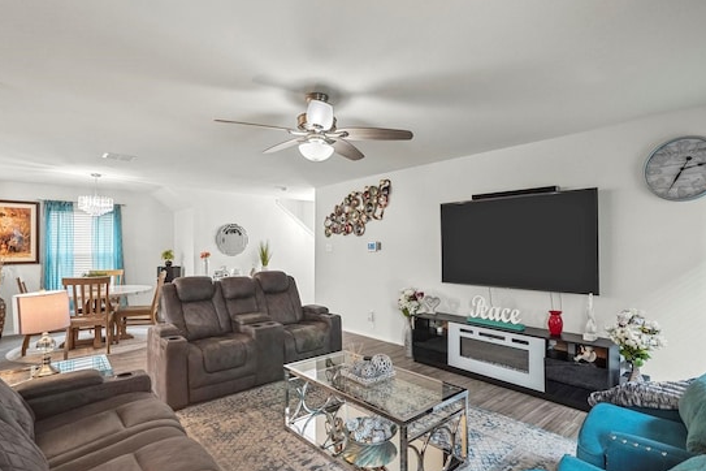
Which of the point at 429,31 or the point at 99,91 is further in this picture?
the point at 99,91

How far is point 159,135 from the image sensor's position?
140 inches

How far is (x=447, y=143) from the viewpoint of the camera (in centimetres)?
371

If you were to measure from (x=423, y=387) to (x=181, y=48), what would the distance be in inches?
98.9

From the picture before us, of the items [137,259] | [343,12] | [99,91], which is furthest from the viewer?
[137,259]

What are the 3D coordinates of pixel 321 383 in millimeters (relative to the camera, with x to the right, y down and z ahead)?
(-209, 1018, 2478)

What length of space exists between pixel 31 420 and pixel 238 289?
2342 millimetres

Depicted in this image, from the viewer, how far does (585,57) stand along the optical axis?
2.03m

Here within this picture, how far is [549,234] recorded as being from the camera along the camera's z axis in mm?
3376

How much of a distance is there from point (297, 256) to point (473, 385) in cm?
555

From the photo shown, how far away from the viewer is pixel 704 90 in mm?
2421

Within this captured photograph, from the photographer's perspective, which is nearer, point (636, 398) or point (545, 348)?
point (636, 398)

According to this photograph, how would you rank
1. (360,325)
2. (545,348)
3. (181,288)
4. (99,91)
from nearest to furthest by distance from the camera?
(99,91) < (545,348) < (181,288) < (360,325)

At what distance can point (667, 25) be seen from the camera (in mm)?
1731

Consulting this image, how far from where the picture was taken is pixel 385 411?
201 centimetres

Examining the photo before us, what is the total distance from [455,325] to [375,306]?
65.1 inches

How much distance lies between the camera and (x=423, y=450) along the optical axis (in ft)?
6.97

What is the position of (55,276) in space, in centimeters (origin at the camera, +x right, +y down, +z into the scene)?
(-494, 69, 622)

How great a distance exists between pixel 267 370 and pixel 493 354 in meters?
2.25

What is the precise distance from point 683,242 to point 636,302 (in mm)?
593

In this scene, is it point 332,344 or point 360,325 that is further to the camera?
point 360,325

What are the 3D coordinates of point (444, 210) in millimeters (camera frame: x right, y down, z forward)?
(1086, -294, 4252)

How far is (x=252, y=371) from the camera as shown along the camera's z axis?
3.44 metres
